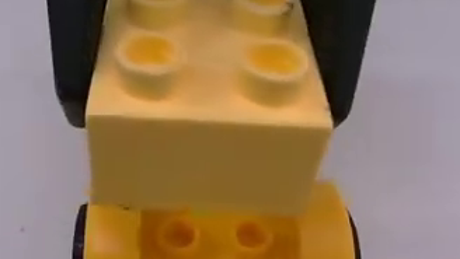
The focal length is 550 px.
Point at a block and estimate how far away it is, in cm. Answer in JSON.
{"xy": [211, 114], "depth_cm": 7.1}
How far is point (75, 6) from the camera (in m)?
0.075
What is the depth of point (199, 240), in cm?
12.3
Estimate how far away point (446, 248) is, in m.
0.148
